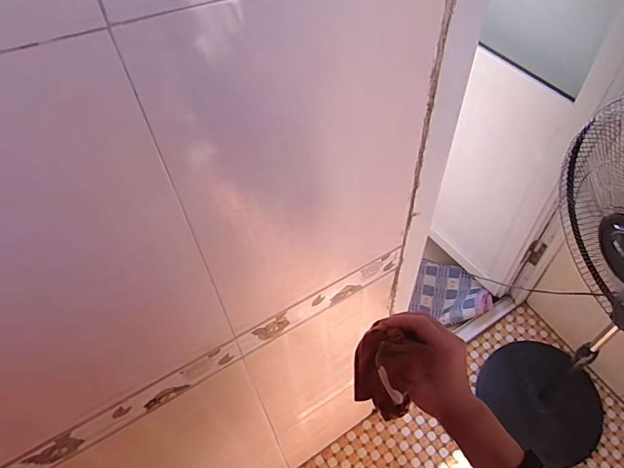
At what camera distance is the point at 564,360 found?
1447mm

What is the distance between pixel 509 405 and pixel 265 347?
1.055 metres

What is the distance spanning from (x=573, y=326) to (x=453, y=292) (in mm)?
453

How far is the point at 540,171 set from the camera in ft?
4.114

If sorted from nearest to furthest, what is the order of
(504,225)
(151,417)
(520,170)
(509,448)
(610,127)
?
(509,448) < (610,127) < (151,417) < (520,170) < (504,225)

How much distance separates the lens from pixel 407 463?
675mm

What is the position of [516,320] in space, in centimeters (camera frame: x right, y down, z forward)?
(75.9, 32.2, 159.9)

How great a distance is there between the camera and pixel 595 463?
4.233 ft

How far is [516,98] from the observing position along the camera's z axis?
119.4cm

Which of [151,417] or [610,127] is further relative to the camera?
[151,417]

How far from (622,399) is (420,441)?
3.651 ft

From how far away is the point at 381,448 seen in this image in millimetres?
692

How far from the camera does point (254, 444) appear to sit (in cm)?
102.6

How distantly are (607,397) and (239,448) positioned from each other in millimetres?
1221

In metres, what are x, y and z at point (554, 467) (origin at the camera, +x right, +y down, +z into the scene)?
(0.742, 0.719, 1.301)

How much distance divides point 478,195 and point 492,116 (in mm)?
322

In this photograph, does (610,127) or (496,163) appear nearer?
(610,127)

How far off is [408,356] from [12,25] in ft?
1.285

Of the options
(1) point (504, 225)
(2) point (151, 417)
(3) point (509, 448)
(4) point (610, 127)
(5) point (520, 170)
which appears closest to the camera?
(3) point (509, 448)

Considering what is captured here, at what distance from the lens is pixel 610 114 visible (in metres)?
0.600

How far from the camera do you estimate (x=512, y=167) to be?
1.359 metres

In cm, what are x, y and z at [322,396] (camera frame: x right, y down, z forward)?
(2.8, 36.6, 103.4)

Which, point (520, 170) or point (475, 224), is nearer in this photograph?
point (520, 170)
